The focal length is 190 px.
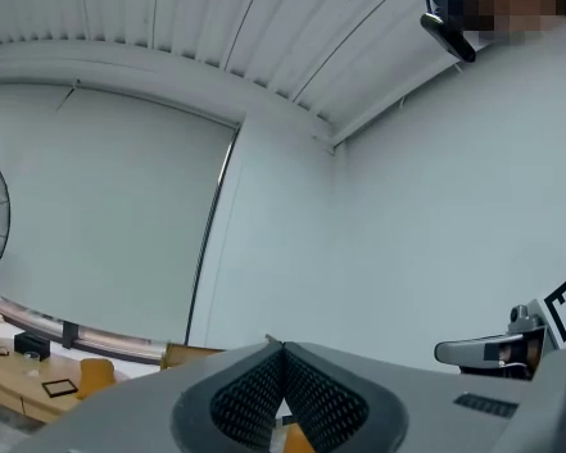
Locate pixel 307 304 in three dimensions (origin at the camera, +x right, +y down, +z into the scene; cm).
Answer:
(19.9, 63.2, 147.5)

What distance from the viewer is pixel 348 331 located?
1316mm

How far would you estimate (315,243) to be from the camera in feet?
5.413

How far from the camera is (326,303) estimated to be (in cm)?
155.9

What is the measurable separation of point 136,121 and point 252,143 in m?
1.017

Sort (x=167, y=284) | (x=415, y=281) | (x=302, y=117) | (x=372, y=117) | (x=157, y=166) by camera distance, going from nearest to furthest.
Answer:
1. (x=415, y=281)
2. (x=167, y=284)
3. (x=157, y=166)
4. (x=372, y=117)
5. (x=302, y=117)

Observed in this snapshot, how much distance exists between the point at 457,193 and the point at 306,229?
44.27 inches

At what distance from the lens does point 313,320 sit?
57.80 inches

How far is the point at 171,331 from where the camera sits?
1.120 m

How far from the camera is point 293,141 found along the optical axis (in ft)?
5.936

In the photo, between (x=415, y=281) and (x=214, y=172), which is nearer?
(x=415, y=281)

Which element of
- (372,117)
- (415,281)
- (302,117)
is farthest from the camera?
(302,117)

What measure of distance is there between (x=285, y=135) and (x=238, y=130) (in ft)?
1.463

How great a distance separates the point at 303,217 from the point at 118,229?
142.5cm

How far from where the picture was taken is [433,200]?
1.054m

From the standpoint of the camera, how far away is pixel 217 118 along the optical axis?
1664mm

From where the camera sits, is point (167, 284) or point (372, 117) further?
point (372, 117)

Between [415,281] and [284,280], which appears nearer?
[415,281]

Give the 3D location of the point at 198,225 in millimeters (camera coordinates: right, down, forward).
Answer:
(-639, -17, 1397)

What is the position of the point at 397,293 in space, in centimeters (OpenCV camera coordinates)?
(74.3, 42.0, 110.0)

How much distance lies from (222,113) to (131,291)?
5.468ft

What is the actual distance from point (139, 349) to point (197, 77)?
7.355ft

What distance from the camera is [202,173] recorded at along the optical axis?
150.2cm
